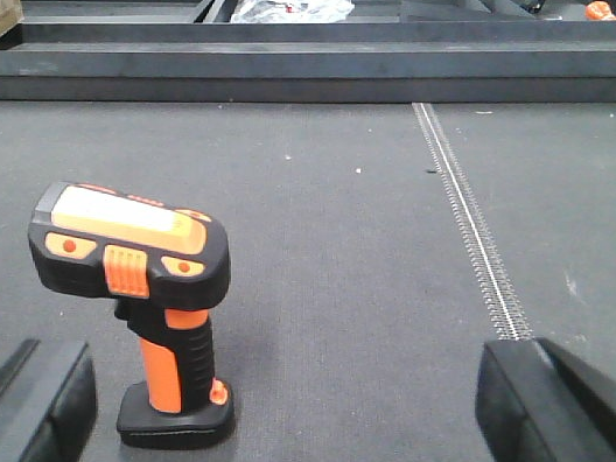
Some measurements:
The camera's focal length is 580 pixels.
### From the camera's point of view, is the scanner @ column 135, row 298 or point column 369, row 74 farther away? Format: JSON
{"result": "point column 369, row 74"}

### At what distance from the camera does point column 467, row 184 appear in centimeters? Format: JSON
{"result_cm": 68.6}

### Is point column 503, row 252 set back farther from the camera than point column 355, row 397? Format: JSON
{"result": true}

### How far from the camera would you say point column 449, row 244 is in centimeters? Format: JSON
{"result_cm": 59.1}

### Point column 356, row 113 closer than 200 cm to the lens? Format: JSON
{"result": true}

